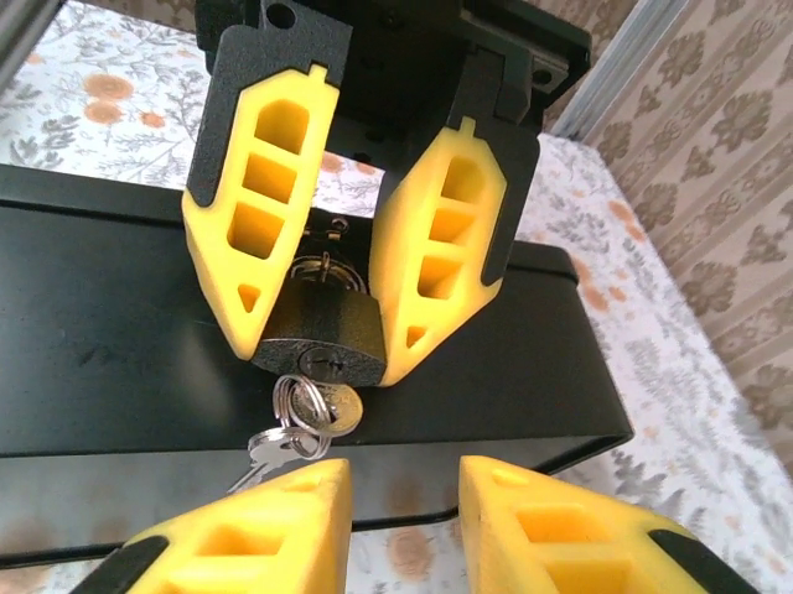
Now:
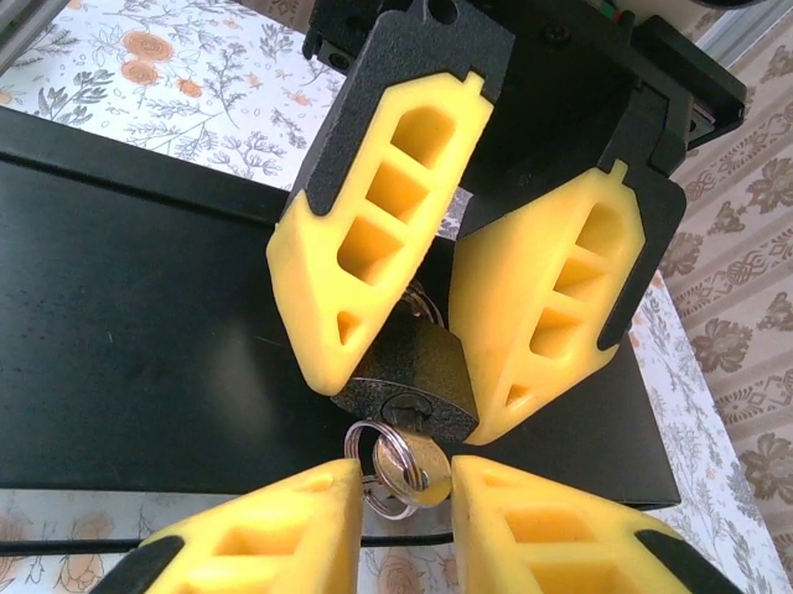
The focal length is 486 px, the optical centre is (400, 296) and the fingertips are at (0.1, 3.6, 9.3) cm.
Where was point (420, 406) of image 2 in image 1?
[334, 358]
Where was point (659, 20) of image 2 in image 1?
out of view
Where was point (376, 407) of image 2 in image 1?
[292, 363]
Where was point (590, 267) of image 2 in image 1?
[463, 215]
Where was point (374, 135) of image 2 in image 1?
[238, 132]
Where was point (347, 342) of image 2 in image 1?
[252, 310]
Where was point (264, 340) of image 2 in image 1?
[202, 323]
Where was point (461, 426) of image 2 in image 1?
[372, 370]
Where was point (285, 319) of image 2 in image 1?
[208, 301]
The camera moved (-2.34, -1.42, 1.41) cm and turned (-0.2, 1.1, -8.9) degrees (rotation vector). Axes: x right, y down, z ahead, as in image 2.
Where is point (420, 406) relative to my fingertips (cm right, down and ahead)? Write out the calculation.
Same point in image 1: (334, 358)
Lens distortion: small
With the camera's turn undone = (334, 358) rotated by (0.2, -1.1, 8.9) degrees = (316, 345)
Parallax in x = 316 - 420 = -104 px
Pixels from centre = 316 - 400 = -84 px
Depth = (focal length * move right - pixels from centre * move ahead) / parallax = (486 * (-2.34) - (-84) * 1.41) / (-104) = (-1137.24 - (-118.44)) / (-104) = -1018.8 / (-104) = 9.8 cm
Right of the camera = (x - centre x) * depth / focal length = (420 - 400) * 9.8 / 486 = 0.4 cm
Down from the camera = (y - centre y) * depth / focal length = (406 - 296) * 9.8 / 486 = 2.2 cm
From the fingertips = (right, down, depth) - fingertips = (0.4, 2.2, 9.8) - (0.1, 3.6, 9.3) = (0.3, -1.4, 0.5) cm
Would closing now pinch that exact spot? maybe
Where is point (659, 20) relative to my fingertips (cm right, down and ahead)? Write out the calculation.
Same point in image 1: out of view, so can't triangulate
Estimated depth ~ 10.5 cm
Right of the camera ~ 5.7 cm
Down from the camera ~ -6.1 cm
From the fingertips = (right, down, depth) - fingertips = (5.7, -6.1, 10.5) - (0.1, 3.6, 9.3) = (5.6, -9.7, 1.2) cm
Would closing now pinch that exact spot? no
